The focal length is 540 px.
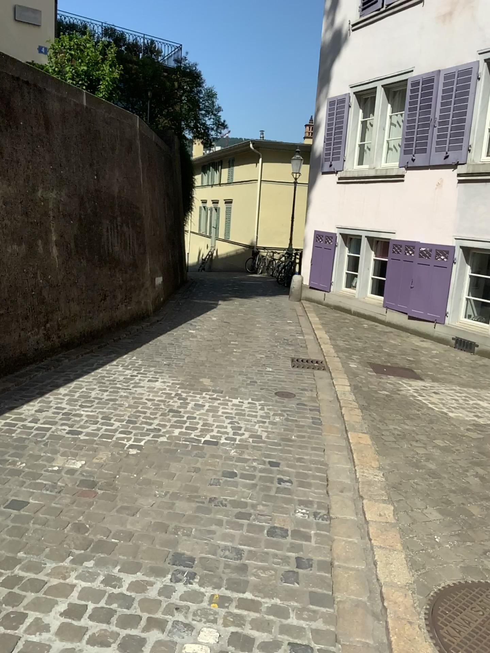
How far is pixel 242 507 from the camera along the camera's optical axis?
8.93 ft

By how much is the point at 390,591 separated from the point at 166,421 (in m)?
2.09

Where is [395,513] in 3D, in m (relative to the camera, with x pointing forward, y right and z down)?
(2.79, 0.76, 0.96)

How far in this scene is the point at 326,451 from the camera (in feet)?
11.5

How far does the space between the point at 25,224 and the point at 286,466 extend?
316cm

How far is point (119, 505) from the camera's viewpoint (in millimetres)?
2635

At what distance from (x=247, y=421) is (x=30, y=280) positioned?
2351 mm

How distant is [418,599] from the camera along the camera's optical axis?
2121 millimetres

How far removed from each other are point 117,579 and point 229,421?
1908mm

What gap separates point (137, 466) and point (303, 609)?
52.7 inches

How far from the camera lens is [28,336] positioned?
4.73 meters

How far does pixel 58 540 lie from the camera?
2309 mm

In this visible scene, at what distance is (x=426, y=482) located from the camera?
318cm

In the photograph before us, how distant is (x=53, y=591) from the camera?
199cm

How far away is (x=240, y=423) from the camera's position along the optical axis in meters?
3.91

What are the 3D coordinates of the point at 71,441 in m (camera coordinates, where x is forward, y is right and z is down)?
(3.33, -1.07, 0.71)

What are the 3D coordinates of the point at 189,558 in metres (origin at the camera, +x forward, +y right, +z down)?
(2.27, -0.24, 0.98)

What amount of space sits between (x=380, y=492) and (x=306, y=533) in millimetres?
598
